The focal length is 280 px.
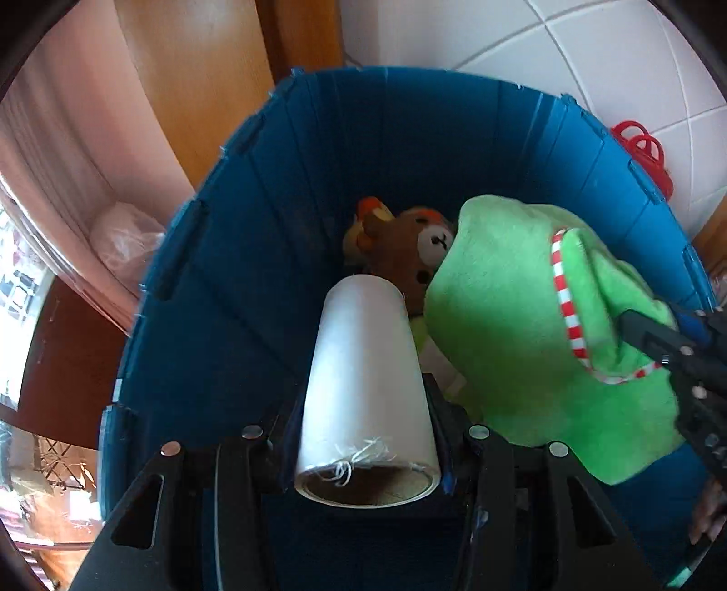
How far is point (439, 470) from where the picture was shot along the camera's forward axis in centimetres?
7.1

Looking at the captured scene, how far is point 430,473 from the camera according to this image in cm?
7.1

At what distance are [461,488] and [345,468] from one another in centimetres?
3.5

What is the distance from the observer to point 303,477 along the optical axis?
0.074m

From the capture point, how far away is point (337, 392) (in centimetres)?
9.1

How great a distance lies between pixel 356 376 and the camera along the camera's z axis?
9.5 centimetres

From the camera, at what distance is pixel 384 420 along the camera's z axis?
3.23 inches

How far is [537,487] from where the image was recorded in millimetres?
56

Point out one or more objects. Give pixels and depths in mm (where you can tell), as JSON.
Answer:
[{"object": "orange-yellow toy", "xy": [368, 214]}, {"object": "white roll", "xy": [364, 364], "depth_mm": 98}, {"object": "green plush toy", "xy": [500, 318]}, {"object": "brown teddy bear", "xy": [409, 246]}, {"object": "deep blue folding container", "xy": [273, 227]}]

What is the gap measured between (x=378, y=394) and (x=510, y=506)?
2.19 inches

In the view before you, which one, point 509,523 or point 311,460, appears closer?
point 509,523

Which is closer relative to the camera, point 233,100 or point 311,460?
point 311,460

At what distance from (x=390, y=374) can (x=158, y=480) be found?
3.30 inches

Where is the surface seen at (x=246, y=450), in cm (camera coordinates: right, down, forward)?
(-3.2, 4.1, 6.6)

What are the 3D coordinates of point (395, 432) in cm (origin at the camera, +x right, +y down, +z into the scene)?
(1.0, 3.9, 7.9)

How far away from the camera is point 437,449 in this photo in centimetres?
7.9

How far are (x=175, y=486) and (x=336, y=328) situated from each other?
0.086 metres

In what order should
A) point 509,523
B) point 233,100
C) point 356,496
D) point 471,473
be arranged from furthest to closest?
point 233,100, point 356,496, point 471,473, point 509,523
